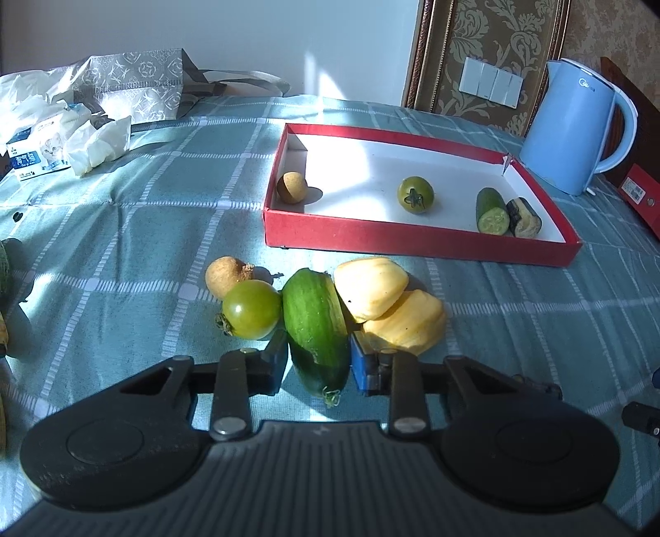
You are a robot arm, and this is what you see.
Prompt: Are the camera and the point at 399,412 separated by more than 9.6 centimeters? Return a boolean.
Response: False

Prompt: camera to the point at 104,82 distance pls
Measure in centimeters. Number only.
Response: 34.0

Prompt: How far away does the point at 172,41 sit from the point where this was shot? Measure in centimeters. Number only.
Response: 53.4

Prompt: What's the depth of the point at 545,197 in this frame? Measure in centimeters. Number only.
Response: 28.9

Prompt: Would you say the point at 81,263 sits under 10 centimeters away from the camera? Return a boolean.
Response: False

